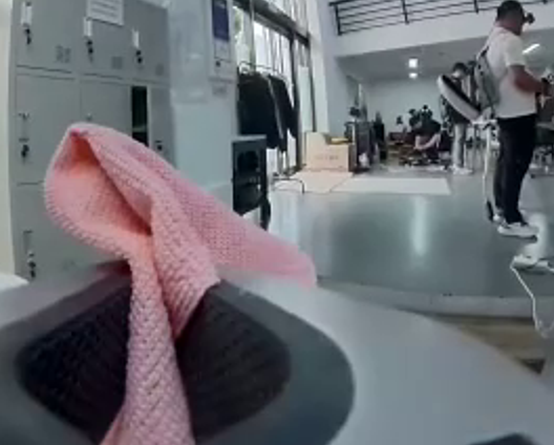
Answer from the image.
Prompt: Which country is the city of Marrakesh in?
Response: Marrakesh is in Morocco.

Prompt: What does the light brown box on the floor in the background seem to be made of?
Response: Cardboard, by the look of it

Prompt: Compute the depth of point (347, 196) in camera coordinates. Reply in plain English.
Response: 3.83 meters.

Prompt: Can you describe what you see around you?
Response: I'm looking into a large, bright indoor space with a smooth, shiny floor and tall windows. A pink textured cloth is up close in front of me, with grey lockers on the left and dark clothes hanging beyond them. On the right, a person with a backpack is standing, and there are more people and equipment further back.

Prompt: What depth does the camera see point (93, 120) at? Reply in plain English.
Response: About 1.11 meters from the camera.

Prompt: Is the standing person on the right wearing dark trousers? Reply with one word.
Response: Yes

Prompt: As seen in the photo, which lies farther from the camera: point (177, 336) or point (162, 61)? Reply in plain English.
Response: I think point (162, 61).

